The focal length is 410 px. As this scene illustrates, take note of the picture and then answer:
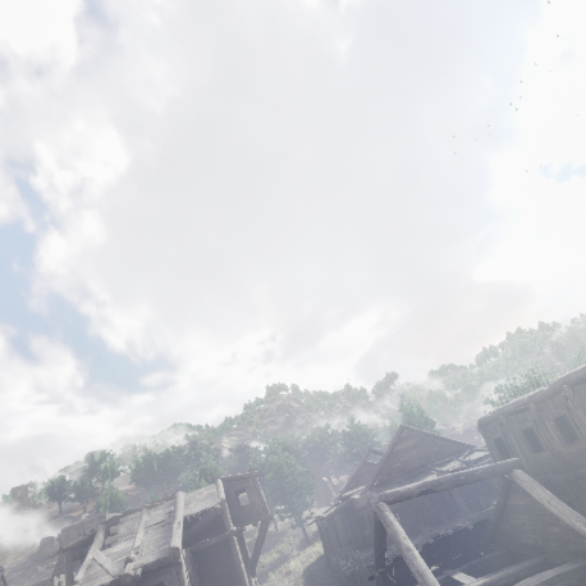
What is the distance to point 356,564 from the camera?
2335 cm

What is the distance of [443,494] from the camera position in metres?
25.7

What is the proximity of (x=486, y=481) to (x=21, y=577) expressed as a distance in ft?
296

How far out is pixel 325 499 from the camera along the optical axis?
219ft

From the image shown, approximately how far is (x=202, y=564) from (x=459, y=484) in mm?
17632

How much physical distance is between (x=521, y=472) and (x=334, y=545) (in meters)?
19.2

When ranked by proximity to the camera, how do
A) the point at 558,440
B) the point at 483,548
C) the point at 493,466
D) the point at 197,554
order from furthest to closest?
the point at 197,554
the point at 483,548
the point at 558,440
the point at 493,466

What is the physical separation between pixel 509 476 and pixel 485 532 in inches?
150

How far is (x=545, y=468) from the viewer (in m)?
15.7

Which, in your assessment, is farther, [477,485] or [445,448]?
[477,485]

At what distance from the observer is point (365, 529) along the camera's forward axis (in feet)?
92.0

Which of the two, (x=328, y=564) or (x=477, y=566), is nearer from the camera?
(x=477, y=566)

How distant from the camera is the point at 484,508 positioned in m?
23.8

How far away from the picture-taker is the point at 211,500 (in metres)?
23.8

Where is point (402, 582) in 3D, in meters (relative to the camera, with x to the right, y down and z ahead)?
(4.36, 11.54, 15.81)

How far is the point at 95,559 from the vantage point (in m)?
20.7

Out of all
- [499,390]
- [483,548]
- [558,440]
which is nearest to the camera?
[558,440]

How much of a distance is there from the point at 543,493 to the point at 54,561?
98.7 metres

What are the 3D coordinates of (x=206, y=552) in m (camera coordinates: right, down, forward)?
(-5.05, 15.46, 24.08)

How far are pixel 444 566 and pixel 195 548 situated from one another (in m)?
13.3

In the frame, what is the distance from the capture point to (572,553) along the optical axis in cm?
1136

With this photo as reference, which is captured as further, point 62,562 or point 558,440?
point 62,562

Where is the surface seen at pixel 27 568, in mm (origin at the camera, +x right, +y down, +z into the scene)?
(-51323, 53984, 80166)
